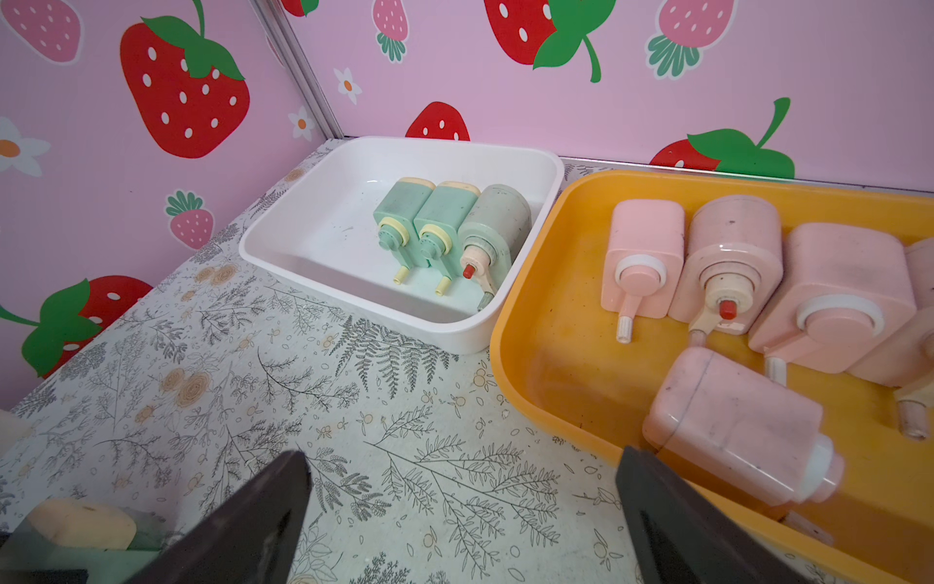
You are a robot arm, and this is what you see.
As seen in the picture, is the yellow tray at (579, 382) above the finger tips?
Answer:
Yes
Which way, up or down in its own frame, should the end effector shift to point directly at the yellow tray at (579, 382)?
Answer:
Down
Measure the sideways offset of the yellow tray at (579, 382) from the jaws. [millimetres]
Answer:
Right: 99 mm
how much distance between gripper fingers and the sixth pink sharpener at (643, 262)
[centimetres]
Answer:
21.5 cm
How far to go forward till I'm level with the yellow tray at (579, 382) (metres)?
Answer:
0.154 m
